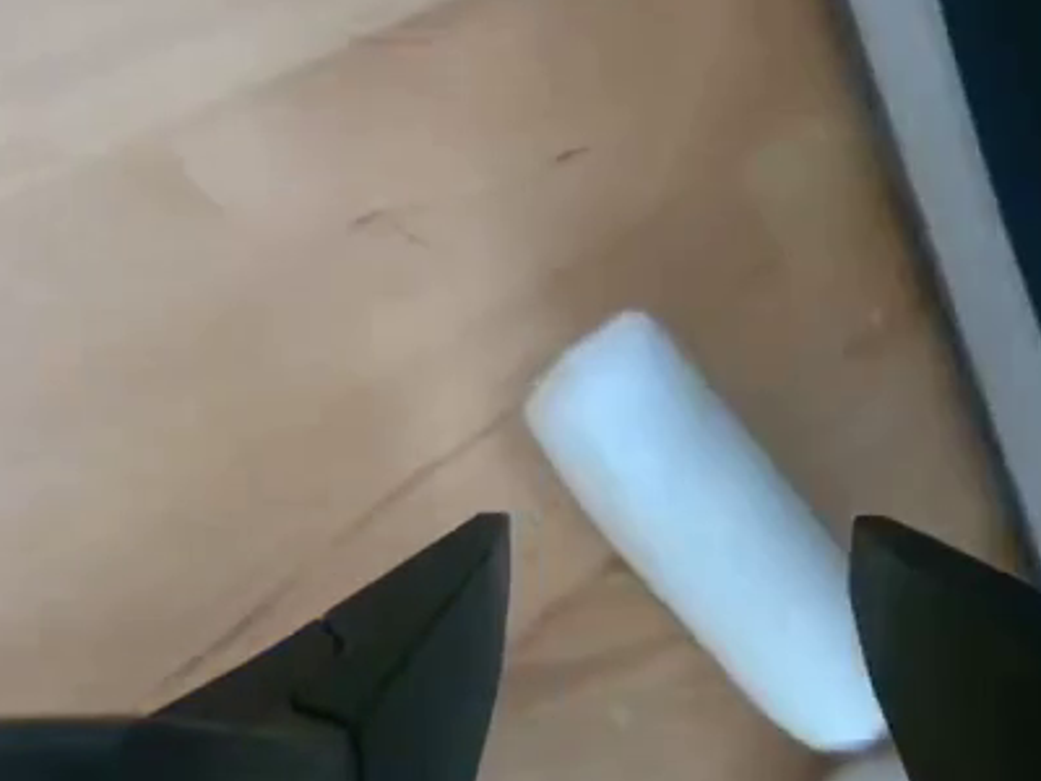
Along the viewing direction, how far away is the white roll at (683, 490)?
Its depth is about 12.8cm.
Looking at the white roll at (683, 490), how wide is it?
Maybe 2.7cm.
